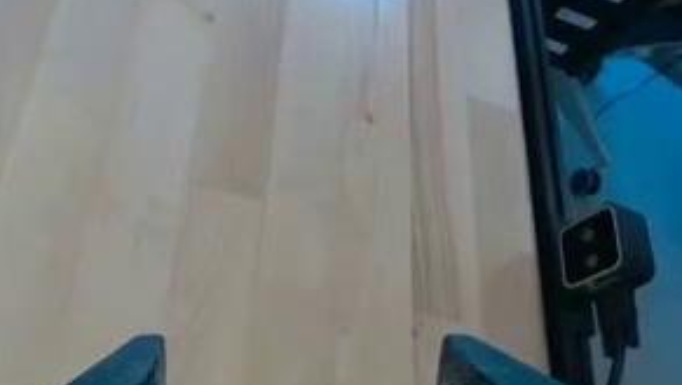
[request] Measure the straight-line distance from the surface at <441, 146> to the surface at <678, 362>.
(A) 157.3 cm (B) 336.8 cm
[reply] A
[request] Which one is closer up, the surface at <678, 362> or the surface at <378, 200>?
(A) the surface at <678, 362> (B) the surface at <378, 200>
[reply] B
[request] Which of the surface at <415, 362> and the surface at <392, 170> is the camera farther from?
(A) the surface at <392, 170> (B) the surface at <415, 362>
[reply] A
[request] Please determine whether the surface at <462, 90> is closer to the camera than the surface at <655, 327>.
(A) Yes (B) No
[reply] A
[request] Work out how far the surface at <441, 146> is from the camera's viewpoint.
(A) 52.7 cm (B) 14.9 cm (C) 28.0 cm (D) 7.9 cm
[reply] A
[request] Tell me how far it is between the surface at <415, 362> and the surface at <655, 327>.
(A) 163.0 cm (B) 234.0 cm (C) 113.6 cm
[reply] A
